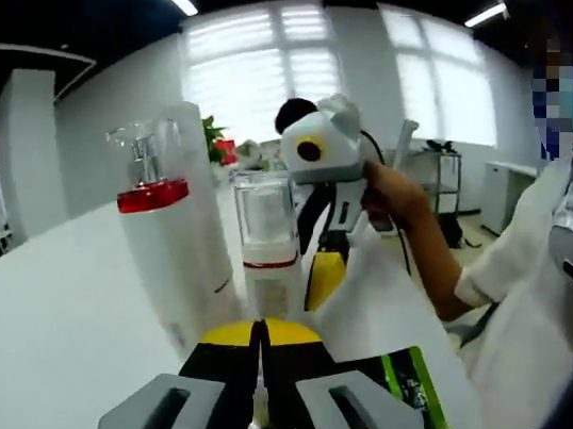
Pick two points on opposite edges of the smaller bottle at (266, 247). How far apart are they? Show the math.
True span ≈ 2.9 cm
Opposite edges: (242, 251), (297, 244)
Span in the image = sqrt((297 - 242)^2 + (251 - 244)^2) = 55 px
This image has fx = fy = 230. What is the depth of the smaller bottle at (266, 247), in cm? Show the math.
Depth = focal length * true span / span in the image = 230 * 2.9 / 55 = 12.1 cm
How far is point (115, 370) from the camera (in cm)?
12.4
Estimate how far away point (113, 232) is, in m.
0.507
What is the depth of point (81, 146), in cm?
249.7
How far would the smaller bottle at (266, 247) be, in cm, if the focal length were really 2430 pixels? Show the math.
Depth = focal length * true span / span in the image = 2430 * 2.9 / 55 = 128.1 cm
